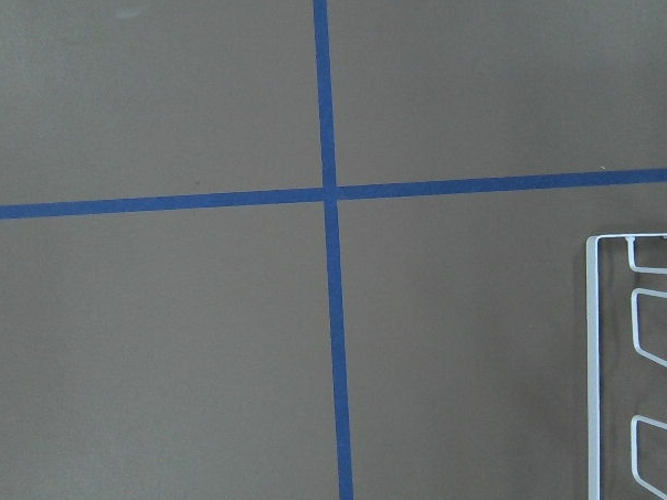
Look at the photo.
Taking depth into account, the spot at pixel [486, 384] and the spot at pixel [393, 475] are 0.095 metres apart.
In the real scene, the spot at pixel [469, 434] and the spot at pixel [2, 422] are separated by 0.350 metres, point to point.
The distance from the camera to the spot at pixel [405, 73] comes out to 0.380 metres.
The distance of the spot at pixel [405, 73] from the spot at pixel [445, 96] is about 0.034 metres.
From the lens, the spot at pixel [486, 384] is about 0.375 metres away.
